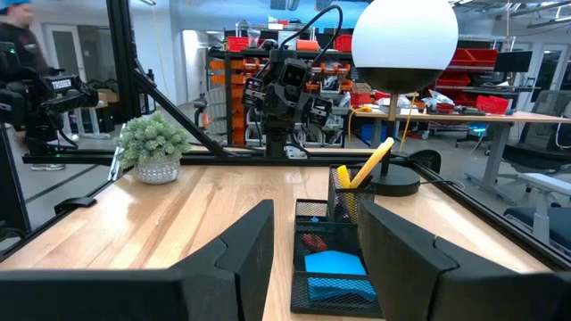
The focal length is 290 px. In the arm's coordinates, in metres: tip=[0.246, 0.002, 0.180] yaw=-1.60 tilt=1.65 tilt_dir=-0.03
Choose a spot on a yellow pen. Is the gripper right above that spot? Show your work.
Yellow pen: pixel (370, 164)
Where the gripper would land: below the picture
Error right in the picture ≈ 0.089 m
Error up in the picture ≈ 0.224 m
Picture right, in the arm's axes = (cos(yaw), sin(yaw)) = (cos(-1.60), sin(-1.60)) = (-0.029, -1.000)
Picture up, in the arm's axes = (-sin(yaw), cos(yaw)) = (1.000, -0.029)
Move = error right × picture right + error up × picture up = 0.089 × (-0.029, -1.000) + 0.224 × (1.000, -0.029) = (0.221, -0.095) m
Target = tip + move = (0.246, 0.002) + (0.221, -0.095) = (0.467, -0.093) m
Length of the move = √(0.221² + (-0.095)²) = 0.241 m
Lined up (within 0.02 m)? 0.241 ≥ 0.02, so no
